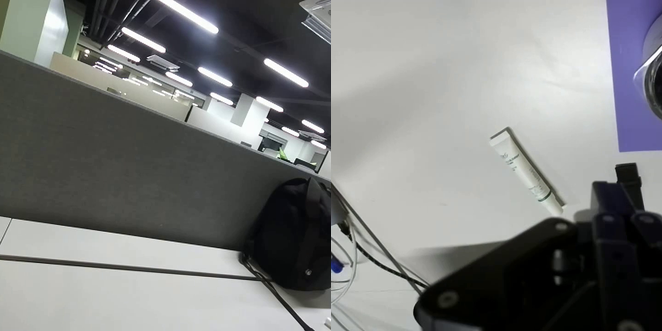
1. What distance is the surface at 426,197 from the camera at?
[A] 8 inches
[B] 38 inches
[C] 22 inches
[D] 13 inches
C
2. What distance is the surface at 391,265 from the camera at?
[A] 7 inches
[B] 28 inches
[C] 14 inches
B
3. What distance is the surface at 472,83 from the camera at?
[A] 6 inches
[B] 4 inches
[C] 10 inches
[D] 17 inches
D
4. What distance is the surface at 563,254 from the camera at?
[A] 5 inches
[B] 3 inches
[C] 2 inches
[D] 7 inches
A
5. What distance is the surface at 387,288 from the camera at?
[A] 18 inches
[B] 31 inches
B
